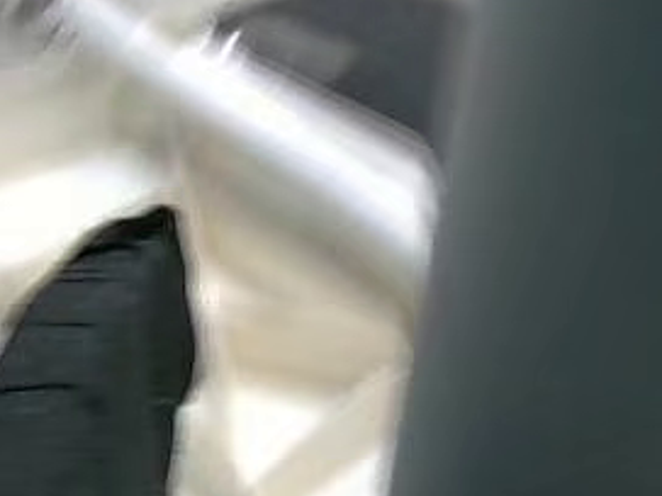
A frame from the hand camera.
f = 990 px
Query: From the camera, how far is the point at [616, 154]?
Result: 1.9 inches
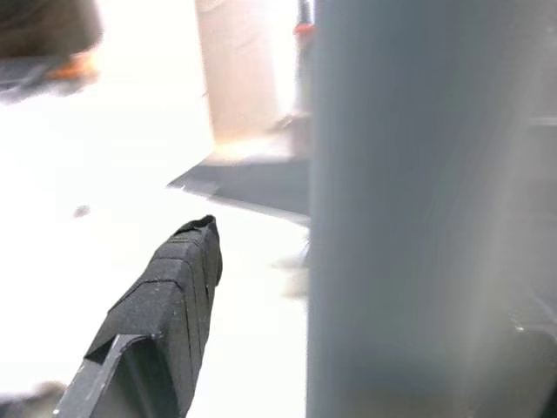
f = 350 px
Query: From the camera, how far is the point at [188, 395]?
Result: 2.8 inches
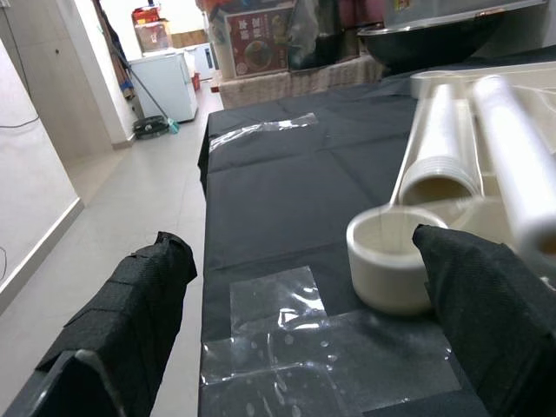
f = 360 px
Query: From the camera, how far is the round corner socket @ [387, 260]?
Result: 7.3 inches
